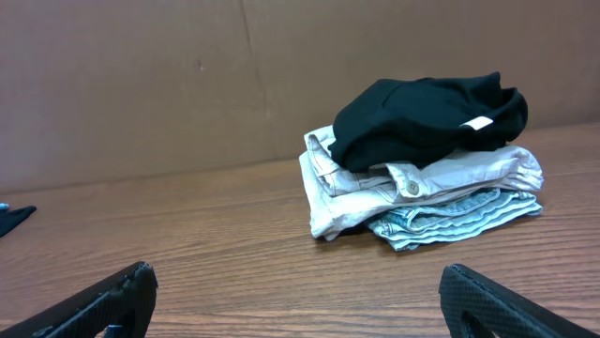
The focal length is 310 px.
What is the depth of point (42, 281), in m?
0.422
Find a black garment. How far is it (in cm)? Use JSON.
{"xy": [398, 123], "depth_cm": 33.0}
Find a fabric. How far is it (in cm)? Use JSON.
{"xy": [453, 221], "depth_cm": 35.3}
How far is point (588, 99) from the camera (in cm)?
54.7
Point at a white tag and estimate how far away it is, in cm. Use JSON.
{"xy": [480, 121], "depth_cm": 32.6}
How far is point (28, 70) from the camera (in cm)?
59.2
